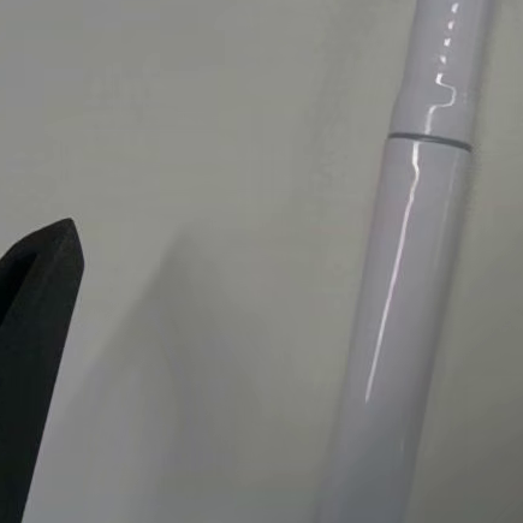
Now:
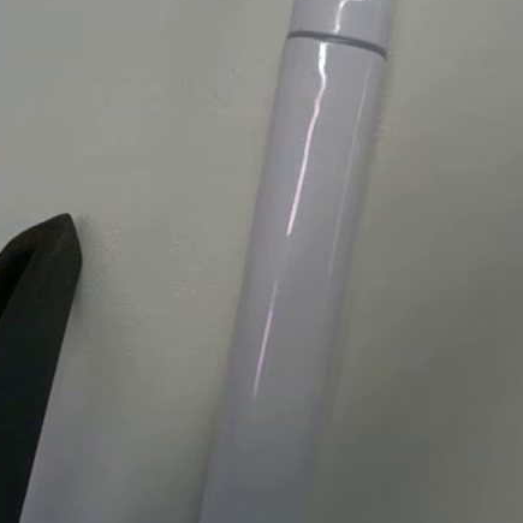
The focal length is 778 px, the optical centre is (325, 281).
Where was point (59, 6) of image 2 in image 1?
[207, 111]
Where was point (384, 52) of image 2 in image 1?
[469, 147]
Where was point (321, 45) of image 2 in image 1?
[414, 143]
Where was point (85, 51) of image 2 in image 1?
[227, 146]
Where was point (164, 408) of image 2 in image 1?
[285, 438]
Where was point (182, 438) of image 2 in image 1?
[300, 463]
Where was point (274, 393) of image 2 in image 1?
[377, 428]
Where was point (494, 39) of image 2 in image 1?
out of view
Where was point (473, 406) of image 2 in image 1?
out of view
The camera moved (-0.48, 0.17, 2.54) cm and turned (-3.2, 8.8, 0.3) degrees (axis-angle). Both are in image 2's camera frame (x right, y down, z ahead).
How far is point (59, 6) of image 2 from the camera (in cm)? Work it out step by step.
In image 1: (207, 111)
Lens distortion: small
Without the rotation = (207, 111) rotated by (3.2, -8.8, -0.3) degrees = (77, 59)
Parallax in y = 59 - 6 = 53 px
Pixels from centre = 59 - 281 = -222 px
Depth = (focal length · move down - pixels from centre · move ahead) / parallax = (778 · 0.17 - (-222) · 2.54) / 53 = (132.26 - (-563.88)) / 53 = 696.14 / 53 = 13.1 cm
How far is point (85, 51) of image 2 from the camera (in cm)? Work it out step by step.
In image 1: (227, 146)
Lens distortion: small
Without the rotation = (227, 146) rotated by (3.2, -8.8, -0.3) degrees = (99, 96)
Parallax in y = 96 - 51 = 45 px
Pixels from centre = 96 - 281 = -185 px
Depth = (focal length · move down - pixels from centre · move ahead) / parallax = (778 · 0.17 - (-185) · 2.54) / 45 = (132.26 - (-469.9)) / 45 = 602.16 / 45 = 13.4 cm
